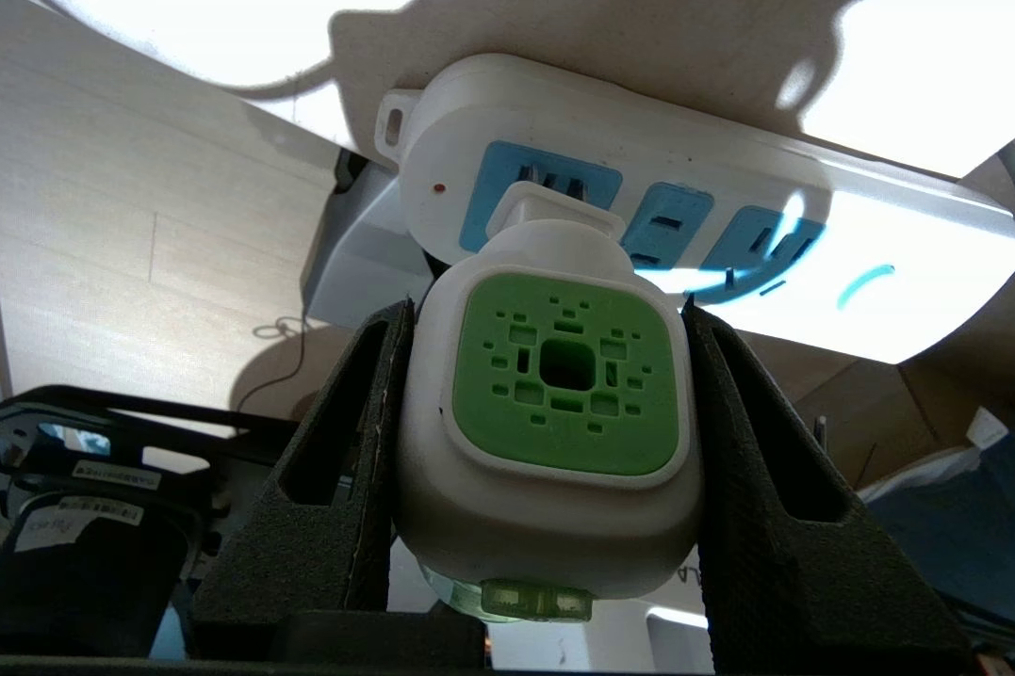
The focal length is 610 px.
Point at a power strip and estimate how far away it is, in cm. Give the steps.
Position in the image: (842, 253)
Endpoints: (375, 135), (1005, 279)
Size in the image = √((1005 − 375)² + (279 − 135)²) = 646 px
Real size ≈ 20.0 cm
Depth = focal length × real size / size in the image = 610 × 20.0 / 646 = 18.9 cm
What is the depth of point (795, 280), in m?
0.186
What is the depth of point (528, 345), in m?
0.092
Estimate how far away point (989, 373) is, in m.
1.261
